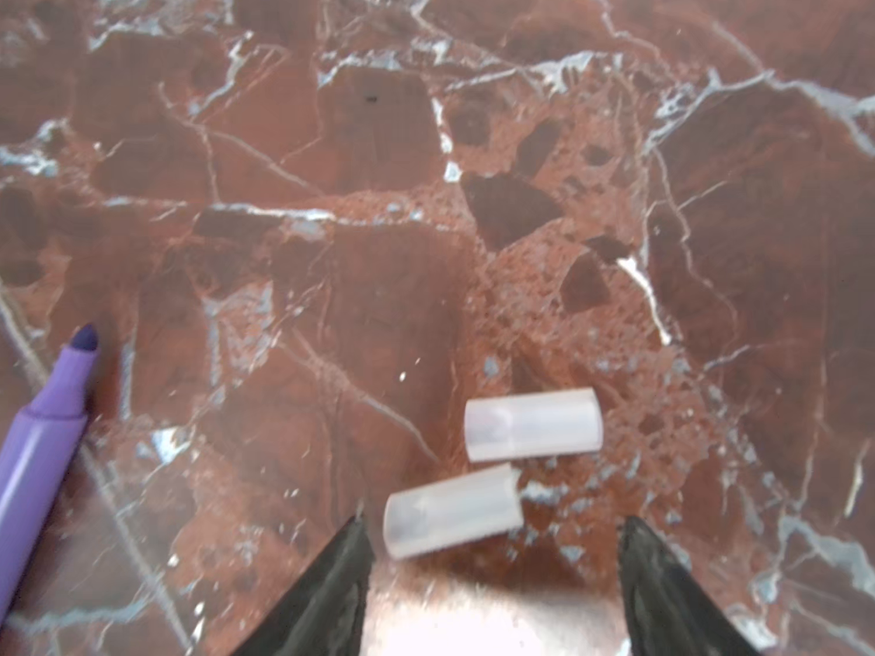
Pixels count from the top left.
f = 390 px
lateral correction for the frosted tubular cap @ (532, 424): 0.5 in to the right
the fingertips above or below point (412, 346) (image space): below
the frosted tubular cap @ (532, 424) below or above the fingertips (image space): above
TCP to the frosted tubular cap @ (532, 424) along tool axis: 0.9 in
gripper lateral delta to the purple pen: 5.2 in to the left
